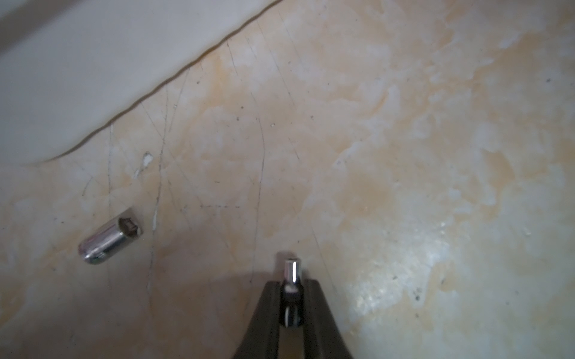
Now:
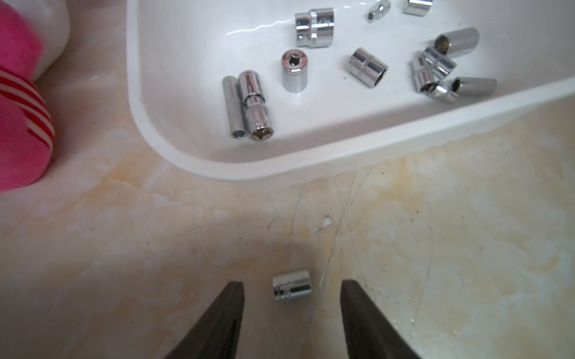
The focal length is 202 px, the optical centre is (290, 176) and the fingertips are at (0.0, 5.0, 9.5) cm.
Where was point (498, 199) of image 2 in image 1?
[323, 60]
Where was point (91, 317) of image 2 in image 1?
out of view
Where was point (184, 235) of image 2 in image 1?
out of view
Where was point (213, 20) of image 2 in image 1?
out of view
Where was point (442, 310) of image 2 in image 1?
[283, 194]
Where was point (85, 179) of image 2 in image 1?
out of view
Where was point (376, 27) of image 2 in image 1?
out of view
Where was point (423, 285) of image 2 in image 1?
[260, 179]
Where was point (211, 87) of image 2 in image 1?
out of view
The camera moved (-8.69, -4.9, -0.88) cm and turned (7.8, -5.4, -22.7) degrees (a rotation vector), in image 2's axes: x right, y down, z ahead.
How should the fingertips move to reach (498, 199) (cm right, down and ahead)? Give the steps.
Same point in image 1: (323, 60)
Lens distortion: small
With the camera's turn undone = (323, 60) rotated by (-7.8, 5.4, 22.7) degrees = (376, 115)
Shift in x = 376 - 498 = -122 px
Pixels from centre = 376 - 290 = 86 px
Depth = (focal length * move right - pixels from centre * move ahead) / shift = (202 * (-8.69) - 86 * (-0.88)) / (-122) = (-1755.38 - (-75.68)) / (-122) = -1679.7 / (-122) = 13.8 cm
Right of the camera = (x - centre x) * depth / focal length = (498 - 290) * 13.8 / 202 = 14.2 cm
Down from the camera = (y - centre y) * depth / focal length = (199 - 176) * 13.8 / 202 = 1.6 cm
From the fingertips = (right, down, depth) - fingertips = (14.2, 1.6, 13.8) - (0.0, 5.0, 9.5) = (14.2, -3.4, 4.3) cm
Between the fingers? no
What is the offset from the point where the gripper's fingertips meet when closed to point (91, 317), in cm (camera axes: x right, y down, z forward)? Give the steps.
Same point in image 1: out of view, so can't triangulate
Depth by eye ~ 11.7 cm
Right of the camera ~ -11.5 cm
Down from the camera ~ 7.7 cm
From the fingertips = (right, down, depth) - fingertips = (-11.5, 7.7, 11.7) - (0.0, 5.0, 9.5) = (-11.5, 2.7, 2.2) cm
Between the fingers? no
